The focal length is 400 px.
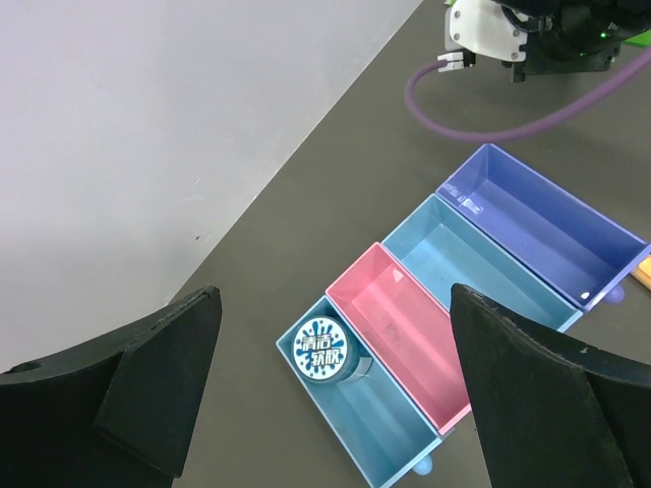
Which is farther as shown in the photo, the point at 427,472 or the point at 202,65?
the point at 202,65

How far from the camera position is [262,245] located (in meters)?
0.540

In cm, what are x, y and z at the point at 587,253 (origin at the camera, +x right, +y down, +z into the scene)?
(25.1, 0.9, 38.5)

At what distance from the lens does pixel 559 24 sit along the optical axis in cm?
31.4

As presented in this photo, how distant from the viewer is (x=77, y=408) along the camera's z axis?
6.9 centimetres

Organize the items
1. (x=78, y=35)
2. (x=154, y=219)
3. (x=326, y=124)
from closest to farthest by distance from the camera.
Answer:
(x=78, y=35) < (x=154, y=219) < (x=326, y=124)

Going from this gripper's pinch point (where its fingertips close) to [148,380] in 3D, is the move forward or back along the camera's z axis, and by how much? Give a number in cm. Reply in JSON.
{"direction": "back", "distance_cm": 5.5}

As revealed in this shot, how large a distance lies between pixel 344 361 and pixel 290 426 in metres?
0.137

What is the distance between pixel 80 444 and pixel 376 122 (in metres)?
0.515

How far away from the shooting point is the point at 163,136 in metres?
0.424

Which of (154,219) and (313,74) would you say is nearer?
(154,219)

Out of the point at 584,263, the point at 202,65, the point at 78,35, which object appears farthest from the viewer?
the point at 202,65

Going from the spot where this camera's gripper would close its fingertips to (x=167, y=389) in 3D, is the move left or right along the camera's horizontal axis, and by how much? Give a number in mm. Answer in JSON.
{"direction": "left", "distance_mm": 44}

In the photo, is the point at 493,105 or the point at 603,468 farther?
the point at 493,105

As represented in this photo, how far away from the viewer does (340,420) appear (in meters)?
0.385

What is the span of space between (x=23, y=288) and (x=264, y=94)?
1.116 ft

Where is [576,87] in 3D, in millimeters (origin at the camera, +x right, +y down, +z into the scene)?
(277, -177, 443)

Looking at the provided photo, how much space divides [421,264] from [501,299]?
90 mm

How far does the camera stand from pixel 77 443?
0.227ft

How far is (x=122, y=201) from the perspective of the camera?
1.424 ft

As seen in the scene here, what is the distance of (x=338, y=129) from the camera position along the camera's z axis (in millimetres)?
553

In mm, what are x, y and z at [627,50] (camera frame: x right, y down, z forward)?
(328, -215, 435)

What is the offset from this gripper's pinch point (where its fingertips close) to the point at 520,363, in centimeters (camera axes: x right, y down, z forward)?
(4.3, 0.9, -5.8)

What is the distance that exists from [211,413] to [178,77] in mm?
390

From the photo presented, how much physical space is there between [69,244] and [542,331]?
1.520 feet

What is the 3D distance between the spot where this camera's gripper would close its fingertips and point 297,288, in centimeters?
35.4

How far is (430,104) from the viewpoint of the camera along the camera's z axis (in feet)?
1.672
